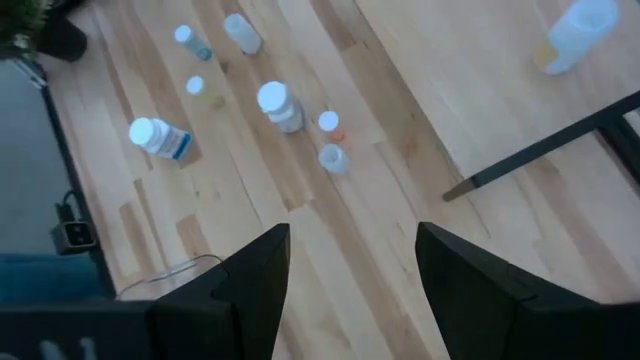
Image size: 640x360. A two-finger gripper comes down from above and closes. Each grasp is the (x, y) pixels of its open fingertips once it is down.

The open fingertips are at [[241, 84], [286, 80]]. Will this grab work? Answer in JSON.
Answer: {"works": false, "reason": "slips"}

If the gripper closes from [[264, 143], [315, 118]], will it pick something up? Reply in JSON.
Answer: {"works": false, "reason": "misses"}

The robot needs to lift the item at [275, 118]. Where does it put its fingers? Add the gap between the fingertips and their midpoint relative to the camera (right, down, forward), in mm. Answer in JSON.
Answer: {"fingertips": [[264, 123], [298, 89]], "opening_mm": 65, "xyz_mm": [-56, -101, 440]}

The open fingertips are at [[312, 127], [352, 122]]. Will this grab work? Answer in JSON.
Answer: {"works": true}

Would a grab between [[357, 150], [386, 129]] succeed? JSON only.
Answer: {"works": false, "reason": "misses"}

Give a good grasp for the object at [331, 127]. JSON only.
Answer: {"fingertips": [[319, 137], [347, 118]]}

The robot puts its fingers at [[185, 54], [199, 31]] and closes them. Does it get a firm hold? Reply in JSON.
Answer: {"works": true}

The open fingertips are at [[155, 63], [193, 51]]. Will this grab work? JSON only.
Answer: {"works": false, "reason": "finger_hits_object"}

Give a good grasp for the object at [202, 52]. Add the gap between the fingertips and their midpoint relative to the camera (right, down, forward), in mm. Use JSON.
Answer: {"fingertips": [[185, 55], [204, 32]], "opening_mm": 47, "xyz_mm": [-202, -217, 510]}

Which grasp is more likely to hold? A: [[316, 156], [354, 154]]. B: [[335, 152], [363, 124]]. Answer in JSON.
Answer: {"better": "A", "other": "finger_hits_object"}

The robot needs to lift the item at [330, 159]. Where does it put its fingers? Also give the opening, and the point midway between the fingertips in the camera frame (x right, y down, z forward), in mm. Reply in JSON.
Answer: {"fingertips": [[321, 174], [349, 147]], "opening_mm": 52, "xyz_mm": [17, -28, 437]}

